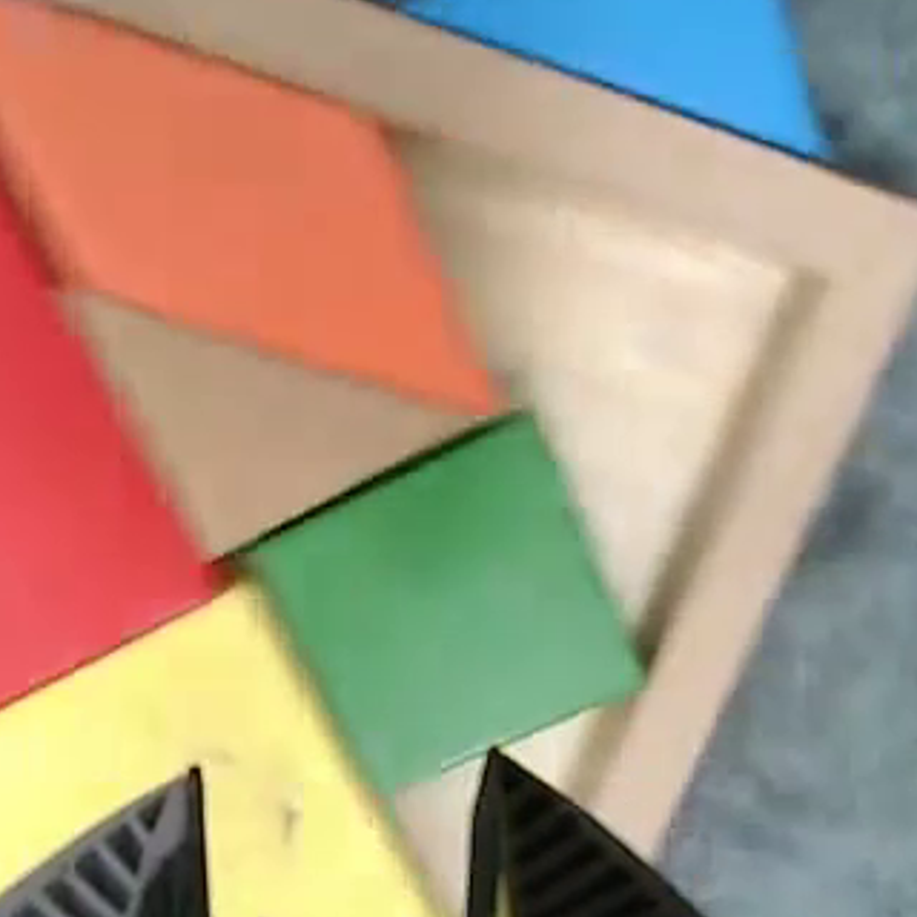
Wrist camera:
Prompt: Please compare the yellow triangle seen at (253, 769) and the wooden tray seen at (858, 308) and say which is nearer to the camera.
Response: It's the wooden tray.

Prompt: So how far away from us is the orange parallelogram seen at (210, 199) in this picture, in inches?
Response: I'd estimate 4.9 inches.

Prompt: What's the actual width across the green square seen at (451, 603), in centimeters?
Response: I'd estimate 3.4 centimeters.

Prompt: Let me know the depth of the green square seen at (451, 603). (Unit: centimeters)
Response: About 14.4 centimeters from the camera.

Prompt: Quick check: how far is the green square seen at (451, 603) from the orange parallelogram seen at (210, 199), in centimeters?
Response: Somewhere around 4.9 centimeters.

